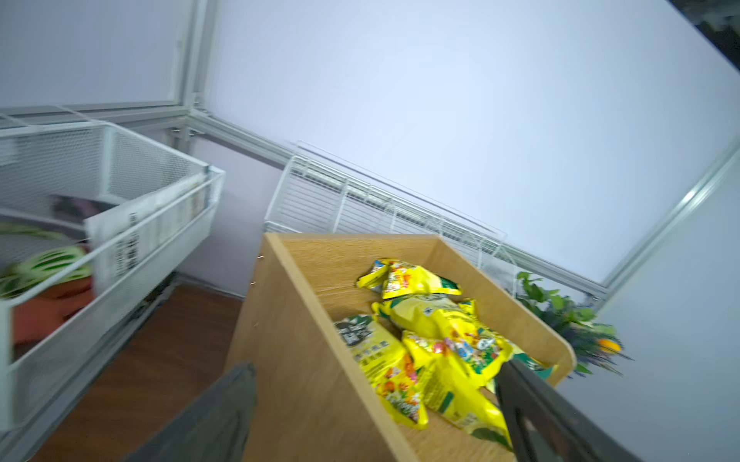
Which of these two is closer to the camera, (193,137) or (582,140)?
(193,137)

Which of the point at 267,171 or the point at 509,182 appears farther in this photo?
the point at 509,182

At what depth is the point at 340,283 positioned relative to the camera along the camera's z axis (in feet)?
1.16

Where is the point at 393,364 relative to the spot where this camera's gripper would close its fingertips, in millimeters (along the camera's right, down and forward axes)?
(18, 59, 126)

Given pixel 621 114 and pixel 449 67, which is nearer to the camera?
pixel 449 67

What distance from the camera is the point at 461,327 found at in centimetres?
28.8

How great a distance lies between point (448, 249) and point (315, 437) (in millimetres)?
327

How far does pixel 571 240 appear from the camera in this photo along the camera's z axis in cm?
76.8

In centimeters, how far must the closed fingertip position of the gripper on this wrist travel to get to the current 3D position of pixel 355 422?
7.6

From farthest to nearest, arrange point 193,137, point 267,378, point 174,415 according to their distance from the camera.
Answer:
point 193,137 → point 174,415 → point 267,378

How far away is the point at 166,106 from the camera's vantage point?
0.50 metres

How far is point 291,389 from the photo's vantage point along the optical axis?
7.66 inches

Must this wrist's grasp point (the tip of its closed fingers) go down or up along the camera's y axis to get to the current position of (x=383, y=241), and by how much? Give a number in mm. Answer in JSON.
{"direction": "up", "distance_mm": 32}

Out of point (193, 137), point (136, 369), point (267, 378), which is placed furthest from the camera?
point (193, 137)

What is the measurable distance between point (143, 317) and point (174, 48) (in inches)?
19.78

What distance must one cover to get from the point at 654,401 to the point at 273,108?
113.6cm

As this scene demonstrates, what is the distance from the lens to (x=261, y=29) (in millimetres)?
485

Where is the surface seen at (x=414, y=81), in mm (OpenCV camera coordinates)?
(90, -291, 552)

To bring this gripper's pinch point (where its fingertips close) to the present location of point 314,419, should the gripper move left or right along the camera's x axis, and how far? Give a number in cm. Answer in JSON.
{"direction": "left", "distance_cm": 3.9}

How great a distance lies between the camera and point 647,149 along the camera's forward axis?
667 millimetres

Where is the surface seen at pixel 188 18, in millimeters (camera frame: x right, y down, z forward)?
(-330, -352, 464)

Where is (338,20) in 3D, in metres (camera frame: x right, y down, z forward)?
(-0.064, -0.369, 0.493)

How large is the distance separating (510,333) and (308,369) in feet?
1.07

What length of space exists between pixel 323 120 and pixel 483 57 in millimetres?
359

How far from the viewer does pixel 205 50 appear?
1.599 ft

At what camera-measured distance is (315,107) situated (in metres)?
0.55

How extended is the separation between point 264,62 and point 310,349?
0.53m
